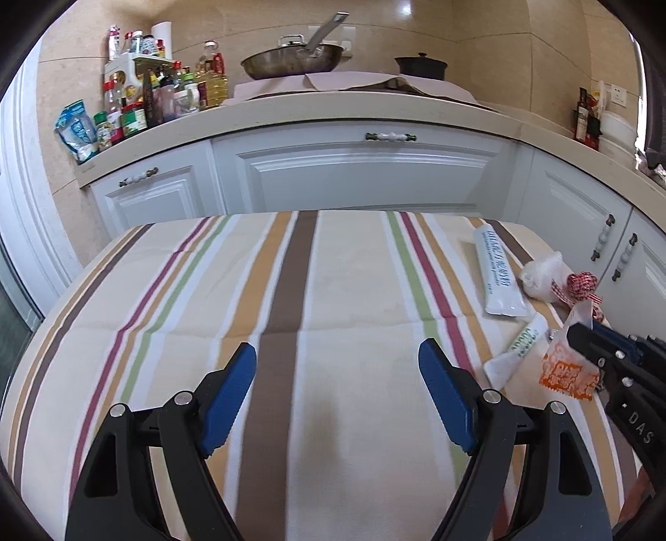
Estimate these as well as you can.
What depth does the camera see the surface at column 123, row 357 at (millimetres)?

167mm

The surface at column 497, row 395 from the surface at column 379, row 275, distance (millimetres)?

186mm

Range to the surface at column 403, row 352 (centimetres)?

17.9cm

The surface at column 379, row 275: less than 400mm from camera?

yes

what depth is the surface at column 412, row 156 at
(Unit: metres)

0.545m

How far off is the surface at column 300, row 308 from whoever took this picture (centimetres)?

21.7cm

